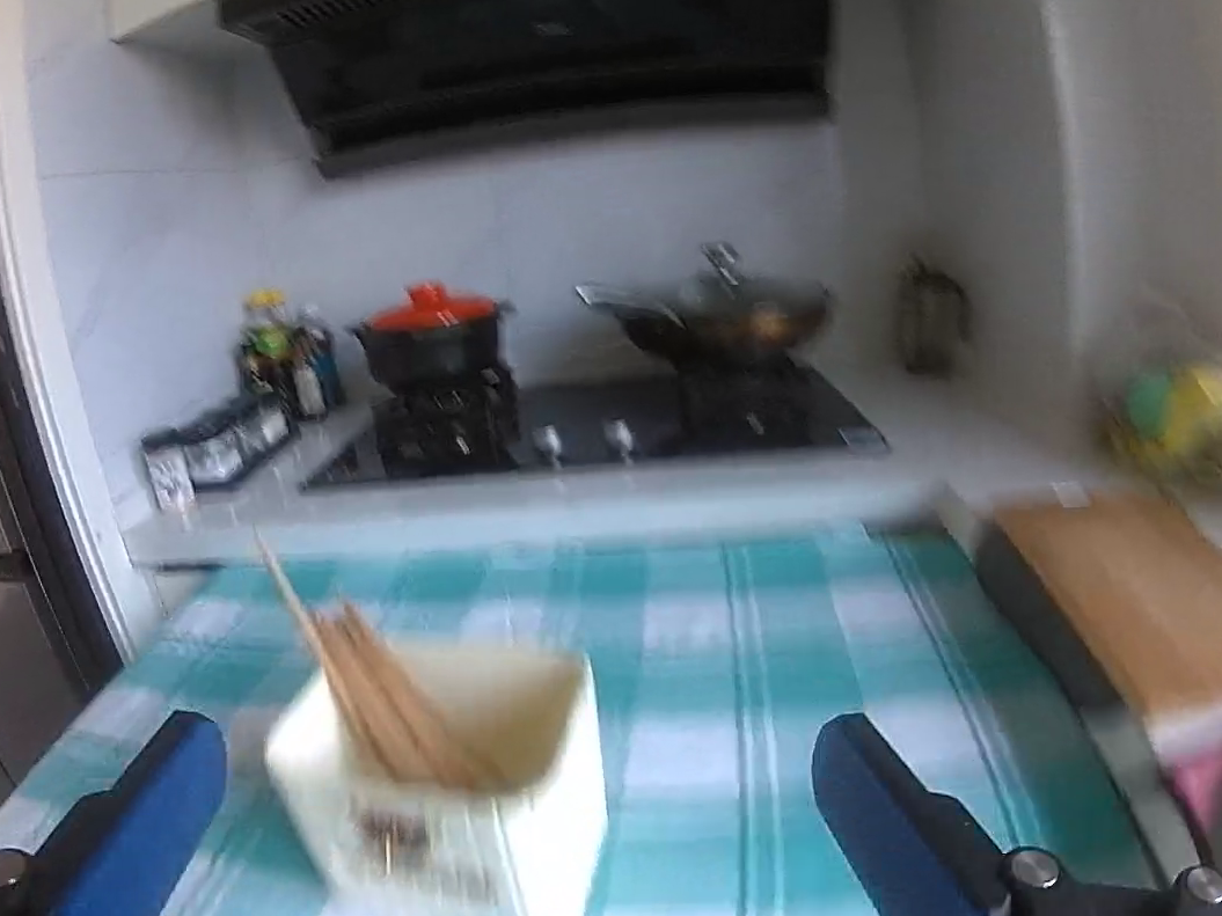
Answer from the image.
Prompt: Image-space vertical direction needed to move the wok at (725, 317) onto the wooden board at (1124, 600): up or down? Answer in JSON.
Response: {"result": "down"}

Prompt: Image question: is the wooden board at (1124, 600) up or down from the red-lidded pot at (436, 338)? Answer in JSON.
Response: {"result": "down"}

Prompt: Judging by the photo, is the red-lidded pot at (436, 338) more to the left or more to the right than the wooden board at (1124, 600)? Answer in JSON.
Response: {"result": "left"}

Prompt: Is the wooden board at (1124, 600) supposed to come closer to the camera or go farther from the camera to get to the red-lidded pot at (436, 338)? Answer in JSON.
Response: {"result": "farther"}

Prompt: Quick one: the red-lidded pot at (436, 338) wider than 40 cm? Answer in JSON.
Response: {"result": false}

